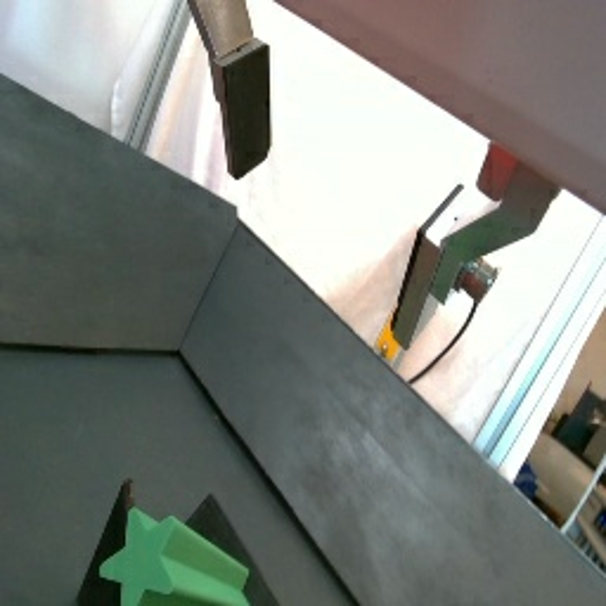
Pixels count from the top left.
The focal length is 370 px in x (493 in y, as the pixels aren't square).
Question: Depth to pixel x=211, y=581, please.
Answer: 0.214 m

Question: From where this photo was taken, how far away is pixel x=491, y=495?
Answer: 0.425 m

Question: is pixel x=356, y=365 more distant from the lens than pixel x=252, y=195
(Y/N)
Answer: N

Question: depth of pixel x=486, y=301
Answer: 0.547 m

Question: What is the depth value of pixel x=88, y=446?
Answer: 0.331 m

